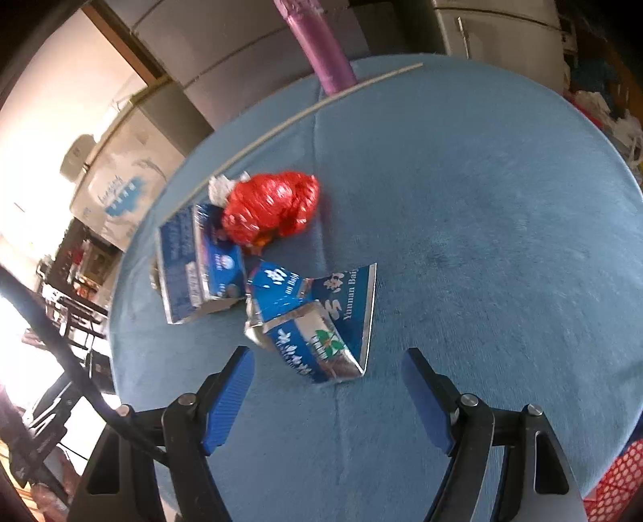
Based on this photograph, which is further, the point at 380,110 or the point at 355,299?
the point at 380,110

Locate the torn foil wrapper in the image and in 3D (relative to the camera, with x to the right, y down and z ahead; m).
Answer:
[318,329], at (-0.004, 0.026, 0.139)

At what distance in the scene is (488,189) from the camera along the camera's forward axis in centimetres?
15.9

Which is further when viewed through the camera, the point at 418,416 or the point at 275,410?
the point at 275,410

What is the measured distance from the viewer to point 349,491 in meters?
0.109

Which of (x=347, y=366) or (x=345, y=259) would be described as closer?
(x=347, y=366)

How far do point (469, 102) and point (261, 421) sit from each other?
0.409m

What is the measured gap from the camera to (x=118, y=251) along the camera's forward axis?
2355 millimetres

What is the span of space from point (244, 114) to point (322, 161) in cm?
42.0

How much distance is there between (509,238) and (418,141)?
14.2 cm

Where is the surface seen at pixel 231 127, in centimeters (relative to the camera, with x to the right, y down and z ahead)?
(-22.5, -37.3, 47.4)

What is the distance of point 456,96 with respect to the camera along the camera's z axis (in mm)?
229

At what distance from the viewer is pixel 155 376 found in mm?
213

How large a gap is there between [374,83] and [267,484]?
1.767ft

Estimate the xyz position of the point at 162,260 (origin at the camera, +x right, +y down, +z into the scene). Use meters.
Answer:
(-0.143, -0.020, 0.182)

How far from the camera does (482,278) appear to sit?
13.6 centimetres

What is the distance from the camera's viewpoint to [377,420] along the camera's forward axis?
12.6cm

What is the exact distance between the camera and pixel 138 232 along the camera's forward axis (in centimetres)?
41.6
